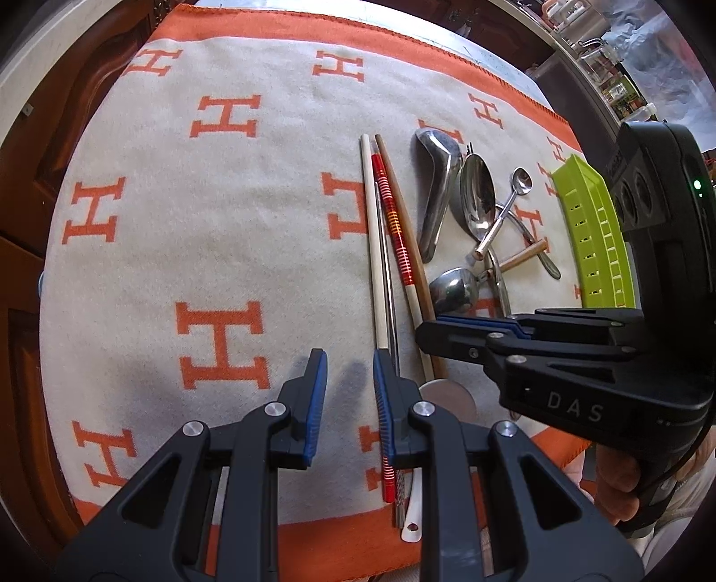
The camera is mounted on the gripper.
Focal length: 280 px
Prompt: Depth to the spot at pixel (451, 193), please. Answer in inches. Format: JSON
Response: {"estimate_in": 6.6}

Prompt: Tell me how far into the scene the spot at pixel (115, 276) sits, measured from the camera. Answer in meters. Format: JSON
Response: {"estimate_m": 0.108}

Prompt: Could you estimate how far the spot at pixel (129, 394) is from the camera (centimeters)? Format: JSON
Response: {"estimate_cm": 9.9}

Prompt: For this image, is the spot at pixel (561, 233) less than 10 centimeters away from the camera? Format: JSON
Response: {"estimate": false}

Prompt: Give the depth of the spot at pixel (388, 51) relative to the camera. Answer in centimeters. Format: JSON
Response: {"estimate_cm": 21.6}

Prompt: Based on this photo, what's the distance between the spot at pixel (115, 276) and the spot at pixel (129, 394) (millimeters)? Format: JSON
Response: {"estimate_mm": 63}

